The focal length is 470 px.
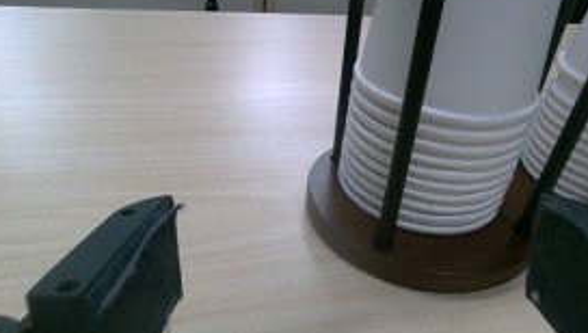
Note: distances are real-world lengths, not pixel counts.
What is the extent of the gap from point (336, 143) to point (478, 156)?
0.238 feet

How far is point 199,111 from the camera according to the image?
303 millimetres

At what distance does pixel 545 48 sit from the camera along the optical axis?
165 millimetres

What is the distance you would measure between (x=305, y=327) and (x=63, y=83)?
0.823 feet

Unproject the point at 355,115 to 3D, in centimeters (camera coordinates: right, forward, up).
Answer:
(2.5, 19.3, 2.0)

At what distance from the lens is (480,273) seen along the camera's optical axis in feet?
0.586

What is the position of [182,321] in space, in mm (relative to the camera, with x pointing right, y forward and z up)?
(-39, 162, -54)

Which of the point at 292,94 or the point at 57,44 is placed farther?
the point at 57,44

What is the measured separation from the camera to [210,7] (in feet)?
3.683

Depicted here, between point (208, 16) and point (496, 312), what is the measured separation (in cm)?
41.7

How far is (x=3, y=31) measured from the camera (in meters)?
0.401

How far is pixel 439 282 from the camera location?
6.98 inches

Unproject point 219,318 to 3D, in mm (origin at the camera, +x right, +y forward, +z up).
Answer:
(-26, 164, -54)

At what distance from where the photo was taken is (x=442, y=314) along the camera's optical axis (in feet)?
0.564

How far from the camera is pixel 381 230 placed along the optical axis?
18.1 cm

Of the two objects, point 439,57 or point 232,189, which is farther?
point 232,189

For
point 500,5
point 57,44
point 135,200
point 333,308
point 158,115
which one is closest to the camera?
point 500,5

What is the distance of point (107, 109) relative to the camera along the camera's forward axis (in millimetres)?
295

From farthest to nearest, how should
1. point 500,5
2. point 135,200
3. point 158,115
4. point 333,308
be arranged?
point 158,115, point 135,200, point 333,308, point 500,5

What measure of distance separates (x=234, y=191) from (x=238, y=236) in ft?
0.109

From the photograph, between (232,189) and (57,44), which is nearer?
(232,189)

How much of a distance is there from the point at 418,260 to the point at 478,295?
29 millimetres

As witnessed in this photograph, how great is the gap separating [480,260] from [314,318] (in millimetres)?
72
